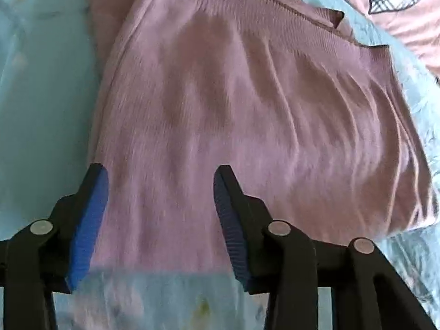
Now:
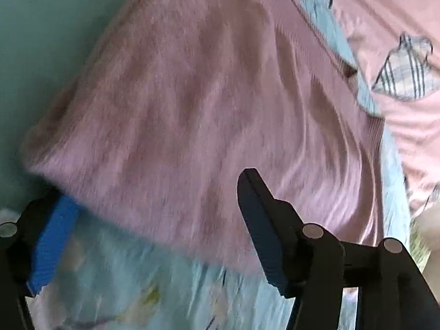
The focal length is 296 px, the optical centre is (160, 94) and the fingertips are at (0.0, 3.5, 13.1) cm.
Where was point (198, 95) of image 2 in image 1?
[178, 163]
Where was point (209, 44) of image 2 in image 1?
[174, 112]
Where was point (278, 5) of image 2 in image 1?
[238, 4]
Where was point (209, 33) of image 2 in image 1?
[171, 101]
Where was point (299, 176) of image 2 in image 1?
[302, 166]
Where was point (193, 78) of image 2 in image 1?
[169, 152]
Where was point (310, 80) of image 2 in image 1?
[294, 59]
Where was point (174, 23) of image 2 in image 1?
[137, 114]
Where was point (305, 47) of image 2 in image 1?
[280, 29]
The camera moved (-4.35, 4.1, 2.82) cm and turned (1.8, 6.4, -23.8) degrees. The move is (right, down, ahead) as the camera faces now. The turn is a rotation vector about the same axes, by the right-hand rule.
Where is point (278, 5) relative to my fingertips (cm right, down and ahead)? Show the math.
In image 1: (238, 4)
Lens distortion: too large to triangulate
Estimated depth ≈ 27.9 cm
Right of the camera ≈ 12.2 cm
Down from the camera ≈ -9.3 cm
From the fingertips = (right, down, depth) - fingertips = (12.2, -9.3, 27.9) - (0.0, 3.5, 13.1) = (12.2, -12.8, 14.8) cm
Between the fingers? no
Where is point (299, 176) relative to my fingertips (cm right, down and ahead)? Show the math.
In image 1: (302, 166)
Lens distortion: noticeable, but triangulation still works here
Corrected for the turn = (302, 166) rotated by (-1.8, -6.4, 23.8) degrees = (224, 216)
Parallax in x = 224 - 299 = -75 px
Pixels from centre = 224 - 160 = 64 px
Depth = (focal length × move right - pixels from centre × move ahead) / parallax = (296 × (-4.35) - 64 × 2.82) / (-75) = (-1287.6 - 180.48) / (-75) = -1468.08 / (-75) = 19.6 cm
Right of the camera ≈ 10.2 cm
Down from the camera ≈ 6.1 cm
From the fingertips = (right, down, depth) - fingertips = (10.2, 6.1, 19.6) - (0.0, 3.5, 13.1) = (10.2, 2.6, 6.5) cm
Between the fingers? no
